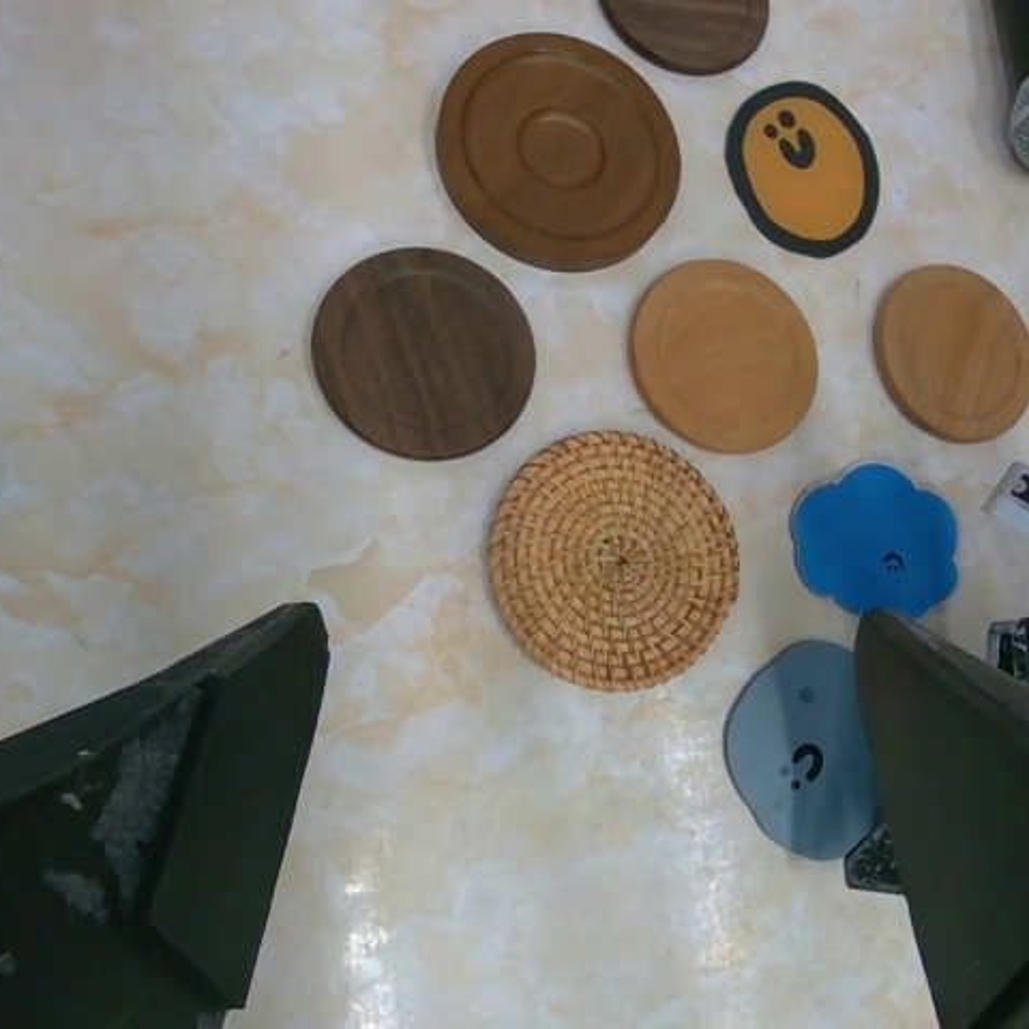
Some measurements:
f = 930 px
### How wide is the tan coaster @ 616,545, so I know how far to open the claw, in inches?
Best guess: 4.2in.

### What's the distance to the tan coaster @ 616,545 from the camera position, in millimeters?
It's roughly 383mm from the lens.

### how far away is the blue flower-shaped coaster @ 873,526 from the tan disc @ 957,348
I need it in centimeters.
10.3cm or so.

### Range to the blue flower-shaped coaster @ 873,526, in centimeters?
The depth is 42.3cm.

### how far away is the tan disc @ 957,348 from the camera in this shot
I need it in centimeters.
Roughly 45.0cm.

